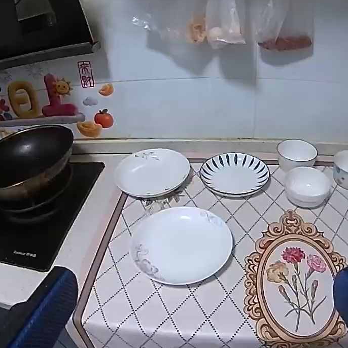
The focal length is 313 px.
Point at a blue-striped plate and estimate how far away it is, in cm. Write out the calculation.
Location: (234, 174)
Edge pixels: (199, 175), (271, 175)
Apparent size = 271 − 199 = 72 px
True size ≈ 19.5 cm
Distance = focal length × true size ÷ apparent size = 313 × 19.5 ÷ 72 = 84.8 cm
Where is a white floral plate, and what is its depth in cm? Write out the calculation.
Location: (152, 171)
Edge pixels: (115, 179), (190, 168)
Apparent size = √((190 − 115)² + (179 − 168)²) = 76 px
True size ≈ 21.3 cm
Distance = focal length × true size ÷ apparent size = 313 × 21.3 ÷ 76 = 87.7 cm
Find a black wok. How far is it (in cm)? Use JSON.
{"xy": [23, 162], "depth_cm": 82.6}
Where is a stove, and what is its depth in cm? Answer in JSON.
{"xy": [10, 233], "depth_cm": 69.7}
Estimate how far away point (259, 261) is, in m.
0.626
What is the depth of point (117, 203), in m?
0.785
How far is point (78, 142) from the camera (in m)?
0.978
